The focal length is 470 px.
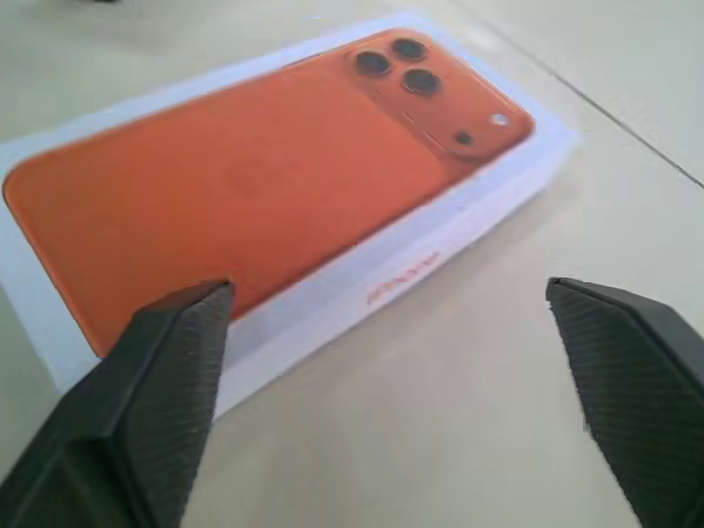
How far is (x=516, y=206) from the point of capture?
0.187 m

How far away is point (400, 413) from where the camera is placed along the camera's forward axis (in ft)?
0.451

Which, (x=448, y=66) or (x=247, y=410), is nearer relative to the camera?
(x=247, y=410)

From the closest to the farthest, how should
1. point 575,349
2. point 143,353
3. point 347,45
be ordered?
point 143,353 → point 575,349 → point 347,45

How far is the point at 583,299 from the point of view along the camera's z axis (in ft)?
0.288

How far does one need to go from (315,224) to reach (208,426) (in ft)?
0.215

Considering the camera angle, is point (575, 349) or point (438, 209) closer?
point (575, 349)

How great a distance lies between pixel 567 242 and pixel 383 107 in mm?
90

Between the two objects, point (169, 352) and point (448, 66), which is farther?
point (448, 66)

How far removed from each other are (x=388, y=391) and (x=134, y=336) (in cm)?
8.9

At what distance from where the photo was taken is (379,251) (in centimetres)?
13.2

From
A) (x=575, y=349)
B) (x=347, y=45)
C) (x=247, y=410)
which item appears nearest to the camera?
(x=575, y=349)

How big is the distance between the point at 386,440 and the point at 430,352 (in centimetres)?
3.2

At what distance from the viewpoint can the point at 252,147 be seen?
0.472 feet

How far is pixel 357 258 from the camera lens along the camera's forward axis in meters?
0.129

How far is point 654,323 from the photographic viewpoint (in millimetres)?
70

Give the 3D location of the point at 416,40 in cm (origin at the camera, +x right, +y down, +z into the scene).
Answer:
(2.7, -9.2, 19.0)

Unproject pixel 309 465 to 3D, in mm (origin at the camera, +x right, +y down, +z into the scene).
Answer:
(-11, 54, 125)

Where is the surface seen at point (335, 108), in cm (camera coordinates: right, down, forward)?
(-0.6, -5.4, 16.1)

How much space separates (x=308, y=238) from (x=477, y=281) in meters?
0.070

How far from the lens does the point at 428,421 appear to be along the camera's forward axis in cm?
13.7

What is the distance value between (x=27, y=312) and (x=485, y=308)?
13.3 cm

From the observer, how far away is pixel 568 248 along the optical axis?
7.16 inches
